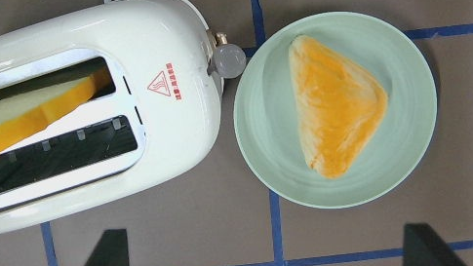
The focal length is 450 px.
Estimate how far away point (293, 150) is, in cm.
45.9
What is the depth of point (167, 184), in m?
0.472
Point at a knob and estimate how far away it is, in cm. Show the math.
Location: (229, 58)
Edges: (213, 53), (244, 69)
Span in pixels = sqrt((244 - 213)^2 + (69 - 53)^2) = 35 px
Physical span ≈ 2.4 cm
Distance = focal length * physical span / span in pixels = 450 * 2.4 / 35 = 30.9 cm
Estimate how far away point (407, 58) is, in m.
0.433
